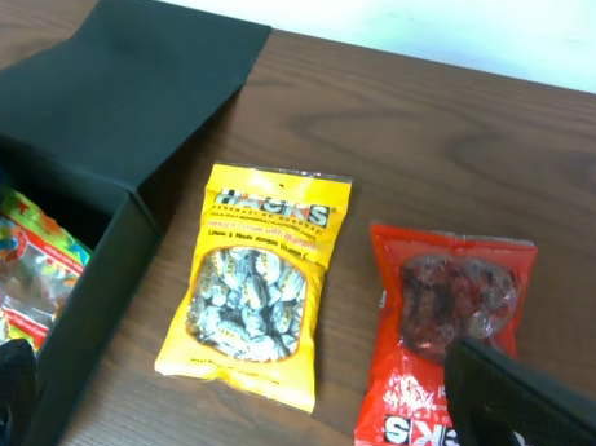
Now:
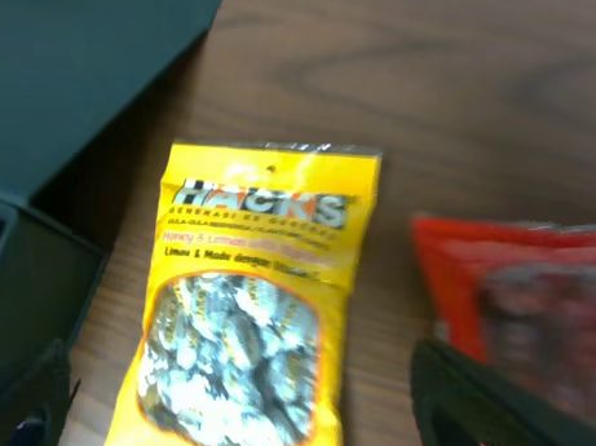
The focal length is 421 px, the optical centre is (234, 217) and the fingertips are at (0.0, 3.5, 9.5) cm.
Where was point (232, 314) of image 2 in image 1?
[250, 275]
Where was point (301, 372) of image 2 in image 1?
[292, 314]
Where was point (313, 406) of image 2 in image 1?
[298, 334]
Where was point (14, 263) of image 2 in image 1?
[121, 227]
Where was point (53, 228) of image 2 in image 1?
[142, 210]
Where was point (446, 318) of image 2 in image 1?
[385, 287]
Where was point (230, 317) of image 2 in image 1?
[249, 276]
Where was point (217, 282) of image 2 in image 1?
[242, 254]
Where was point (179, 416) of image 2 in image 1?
[212, 336]
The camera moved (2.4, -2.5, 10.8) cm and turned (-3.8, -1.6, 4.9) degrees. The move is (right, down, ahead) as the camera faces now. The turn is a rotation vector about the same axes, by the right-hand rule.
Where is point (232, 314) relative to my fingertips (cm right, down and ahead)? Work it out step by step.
In image 1: (250, 275)
Lens distortion: small
Without the rotation = (250, 275) rotated by (3.8, 1.6, -4.9) degrees = (265, 245)
Disparity in y = 245 - 314 = -69 px
Pixels from centre = 245 - 217 = 28 px
Depth = (focal length * move down - pixels from centre * move ahead) / disparity = (421 * (-2.5) - 28 * 10.8) / (-69) = (-1052.5 - 302.4) / (-69) = -1354.9 / (-69) = 19.6 cm
Right of the camera = (x - centre x) * depth / focal length = (232 - 234) * 19.6 / 421 = -0.1 cm
Down from the camera = (y - centre y) * depth / focal length = (314 - 217) * 19.6 / 421 = 4.5 cm
Offset = (right, down, depth) - fingertips = (-0.1, 4.5, 19.6) - (0.0, 3.5, 9.5) = (-0.1, 1.0, 10.1) cm
Would the fingertips close on that exact spot? no
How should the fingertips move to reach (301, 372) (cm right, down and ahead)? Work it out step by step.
In image 1: (292, 314)
Lens distortion: small
Without the rotation = (292, 314) rotated by (3.8, 1.6, -4.9) degrees = (310, 280)
Disparity in y = 280 - 372 = -92 px
Pixels from centre = 280 - 217 = 63 px
Depth = (focal length * move down - pixels from centre * move ahead) / disparity = (421 * (-2.5) - 63 * 10.8) / (-92) = (-1052.5 - 680.4) / (-92) = -1732.9 / (-92) = 18.8 cm
Right of the camera = (x - centre x) * depth / focal length = (301 - 234) * 18.8 / 421 = 3.0 cm
Down from the camera = (y - centre y) * depth / focal length = (372 - 217) * 18.8 / 421 = 6.9 cm
Offset = (right, down, depth) - fingertips = (3.0, 6.9, 18.8) - (0.0, 3.5, 9.5) = (3.0, 3.4, 9.3) cm
Would the fingertips close on that exact spot? no
